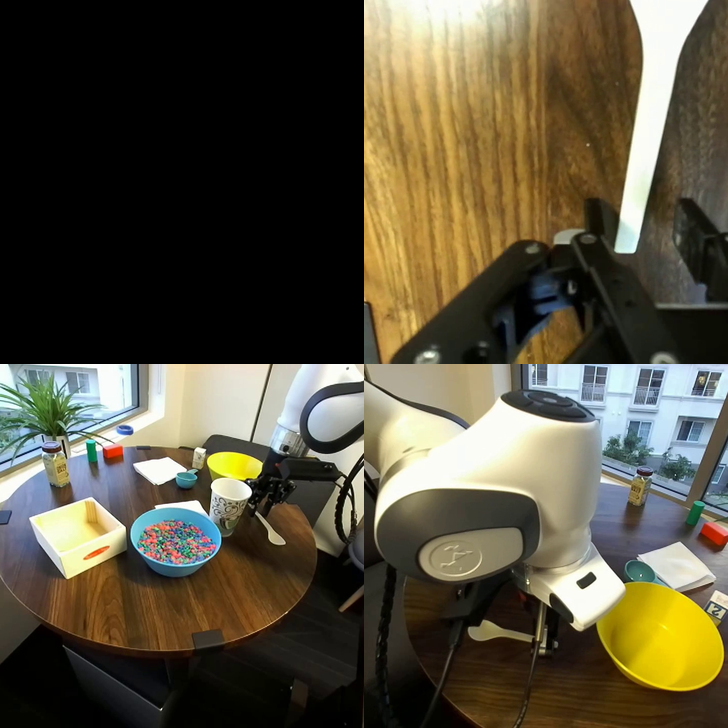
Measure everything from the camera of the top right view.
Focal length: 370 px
Q: what is distance of the spoon located at (649, 116) to the camera
A: ~0.152 m
Q: Is the spot at pixel (643, 108) in front of the spot at pixel (466, 306), as seen from the camera?
A: no
Q: How far into the scene is the spot at pixel (668, 262), counting from the camera?
A: ~0.181 m
Q: Depth of the spot at pixel (436, 285) minus depth of the spot at pixel (489, 286)?
A: ~0.078 m
Q: Does the spot at pixel (502, 50) fall at a range of less than 0.09 m from the camera?
A: no
Q: Does the spot at pixel (654, 75) lie beyond 0.29 m of the camera?
A: no
